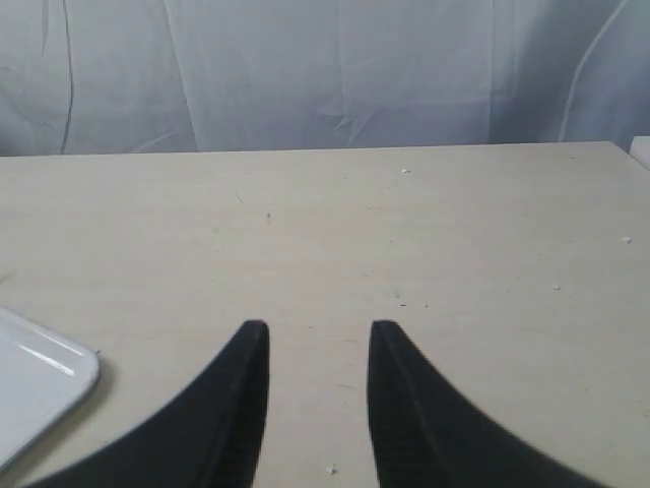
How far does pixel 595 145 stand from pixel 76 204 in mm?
637

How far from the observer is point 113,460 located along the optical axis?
6.3cm

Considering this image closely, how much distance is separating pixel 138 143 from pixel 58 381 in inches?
20.59

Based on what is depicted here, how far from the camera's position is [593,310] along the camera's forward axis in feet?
1.276

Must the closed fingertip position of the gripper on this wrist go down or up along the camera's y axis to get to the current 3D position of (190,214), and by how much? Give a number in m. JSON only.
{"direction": "up", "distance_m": 0.041}

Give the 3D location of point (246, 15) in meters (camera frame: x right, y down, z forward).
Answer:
(-0.102, -0.273, 0.666)

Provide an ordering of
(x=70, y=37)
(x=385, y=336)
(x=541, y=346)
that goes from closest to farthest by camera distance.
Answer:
(x=385, y=336) → (x=541, y=346) → (x=70, y=37)

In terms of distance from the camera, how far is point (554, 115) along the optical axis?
70.9 centimetres

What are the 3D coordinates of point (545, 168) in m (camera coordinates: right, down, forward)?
(0.264, -0.065, 0.598)

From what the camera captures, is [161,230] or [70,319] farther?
[161,230]

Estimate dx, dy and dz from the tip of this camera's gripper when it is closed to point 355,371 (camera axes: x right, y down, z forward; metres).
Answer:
(0.023, 0.071, 0.227)

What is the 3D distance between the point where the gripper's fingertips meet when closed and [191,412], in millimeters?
48

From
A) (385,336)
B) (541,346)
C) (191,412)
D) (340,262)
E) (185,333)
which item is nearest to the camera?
(191,412)

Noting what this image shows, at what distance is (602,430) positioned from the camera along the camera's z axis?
0.988 feet

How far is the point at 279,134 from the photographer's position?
0.757 metres

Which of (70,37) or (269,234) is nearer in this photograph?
(269,234)

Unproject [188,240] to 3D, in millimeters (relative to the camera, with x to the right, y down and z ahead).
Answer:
(-134, 18, 498)

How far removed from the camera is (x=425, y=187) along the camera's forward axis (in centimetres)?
57.1

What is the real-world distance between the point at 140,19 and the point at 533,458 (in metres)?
0.747

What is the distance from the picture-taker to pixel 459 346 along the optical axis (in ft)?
1.191

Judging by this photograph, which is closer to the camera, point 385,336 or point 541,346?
point 385,336

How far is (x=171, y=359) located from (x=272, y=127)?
0.458 metres

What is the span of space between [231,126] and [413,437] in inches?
28.41

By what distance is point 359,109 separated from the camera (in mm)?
725

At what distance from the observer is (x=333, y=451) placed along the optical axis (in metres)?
0.296

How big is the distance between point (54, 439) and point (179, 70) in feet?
1.773

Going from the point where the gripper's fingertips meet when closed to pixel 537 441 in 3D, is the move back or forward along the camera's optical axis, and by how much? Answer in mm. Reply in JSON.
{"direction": "forward", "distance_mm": 176}
